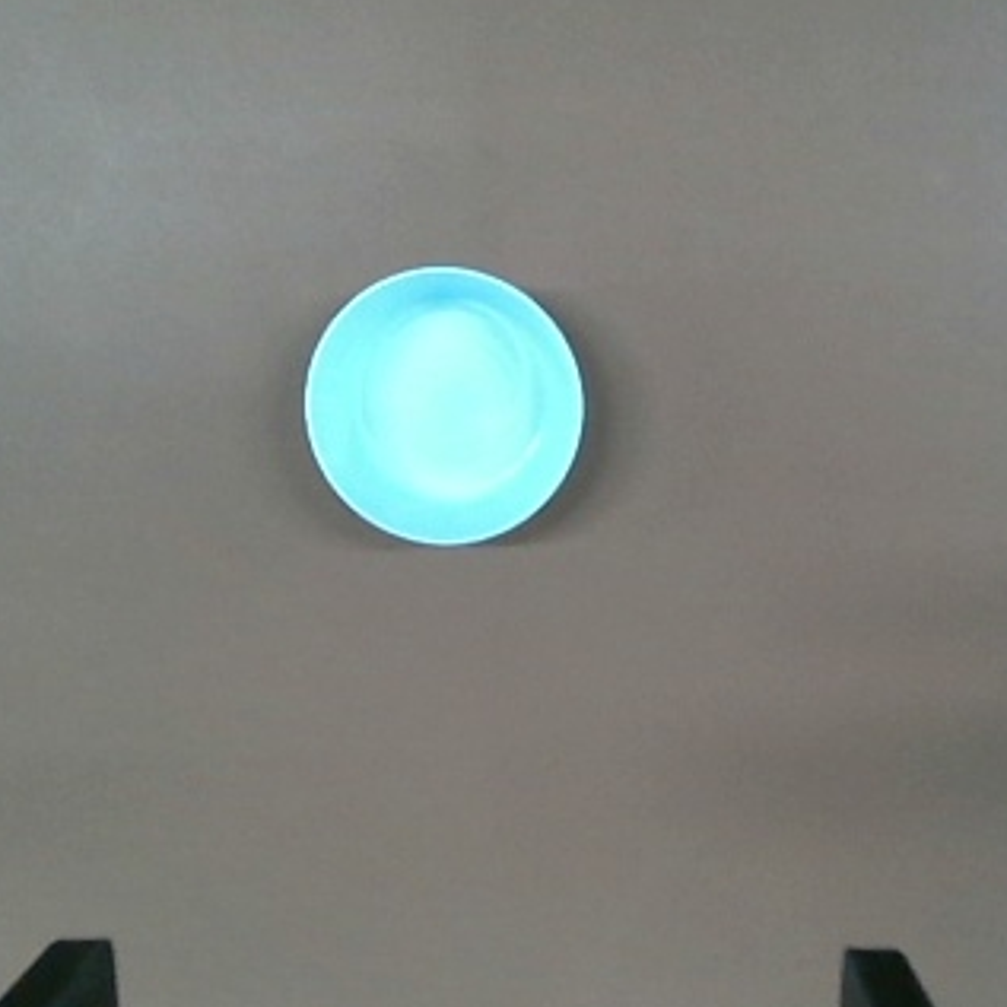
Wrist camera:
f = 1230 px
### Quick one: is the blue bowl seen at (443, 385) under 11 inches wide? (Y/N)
Y.

